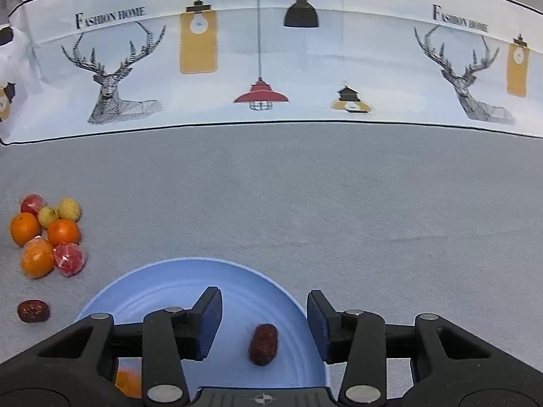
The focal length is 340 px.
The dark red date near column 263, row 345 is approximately 2.0 cm in width.
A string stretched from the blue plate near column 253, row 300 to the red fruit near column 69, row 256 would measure 17.6 cm.
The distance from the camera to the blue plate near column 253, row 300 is 26.3 cm.
